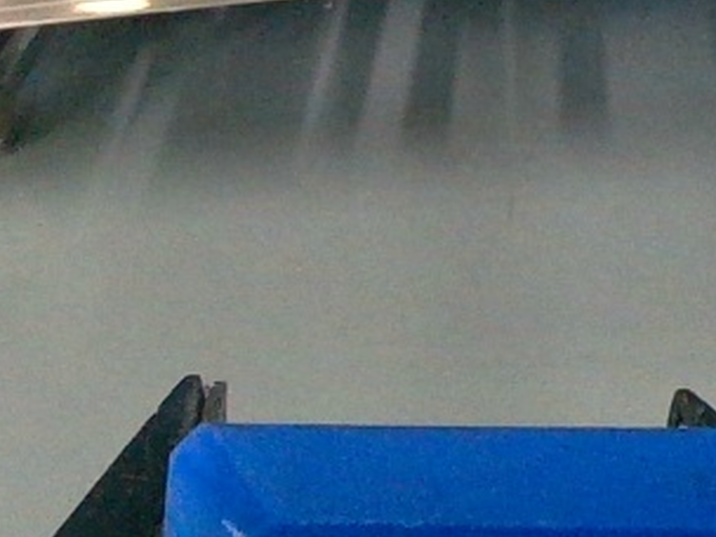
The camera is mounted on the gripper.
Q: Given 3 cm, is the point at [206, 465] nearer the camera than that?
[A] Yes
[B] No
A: B
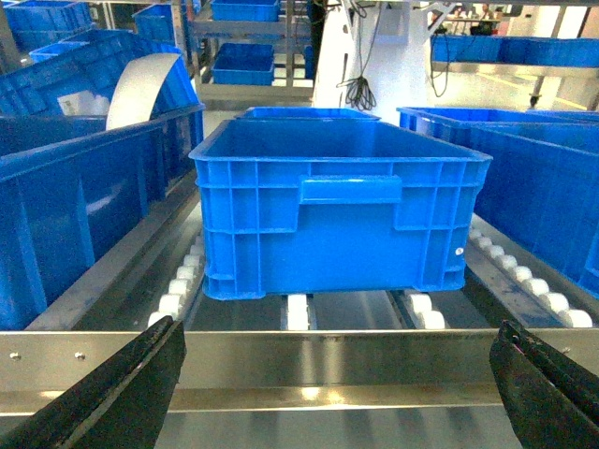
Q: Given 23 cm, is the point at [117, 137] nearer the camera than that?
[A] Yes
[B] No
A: B
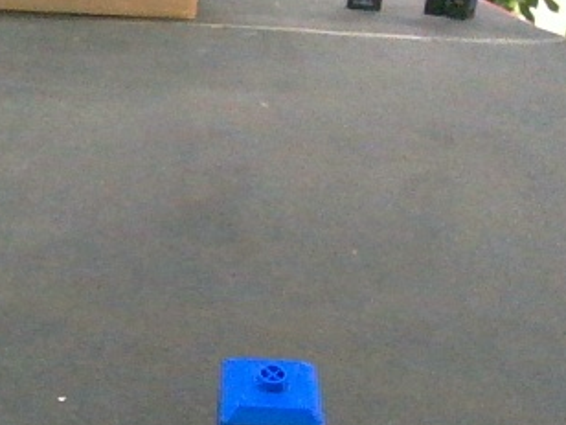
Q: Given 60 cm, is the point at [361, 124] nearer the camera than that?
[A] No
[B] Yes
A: A
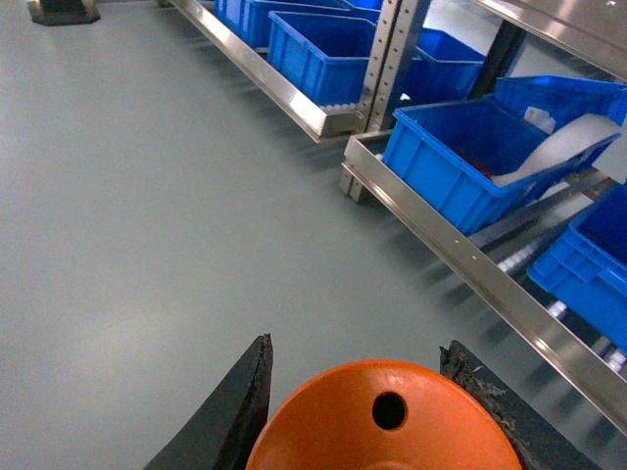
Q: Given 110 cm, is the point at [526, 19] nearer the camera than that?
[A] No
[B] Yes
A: B
